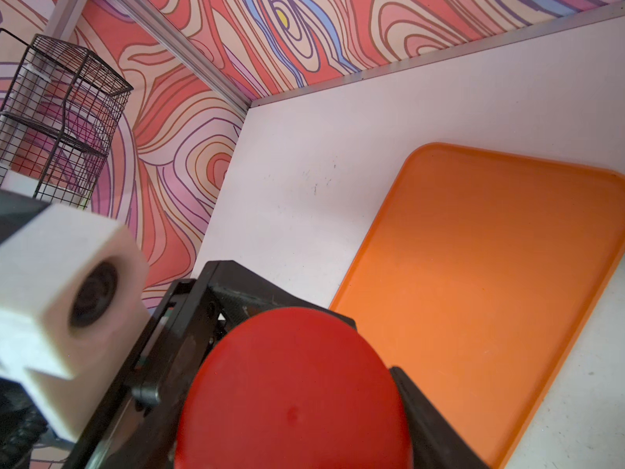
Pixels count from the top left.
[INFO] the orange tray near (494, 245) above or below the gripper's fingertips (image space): Above.
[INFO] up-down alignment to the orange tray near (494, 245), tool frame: Down by 5 cm.
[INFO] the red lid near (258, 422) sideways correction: Left by 1 cm.
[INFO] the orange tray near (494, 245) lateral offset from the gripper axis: Right by 22 cm.
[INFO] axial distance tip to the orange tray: 20 cm.
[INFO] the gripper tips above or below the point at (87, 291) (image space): Below.
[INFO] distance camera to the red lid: 6 cm.
